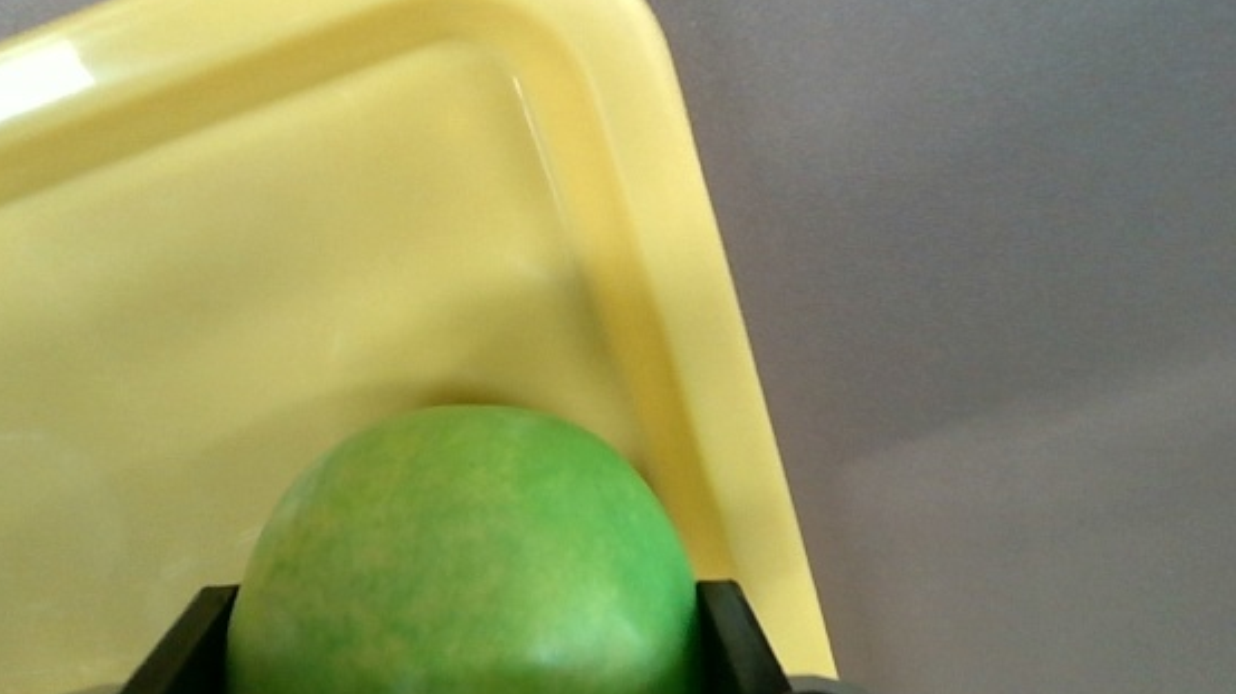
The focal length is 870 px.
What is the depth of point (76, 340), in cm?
17.8
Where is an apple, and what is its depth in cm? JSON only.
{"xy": [469, 592], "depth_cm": 12.4}
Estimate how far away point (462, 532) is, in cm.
13.0
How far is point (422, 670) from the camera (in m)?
0.121
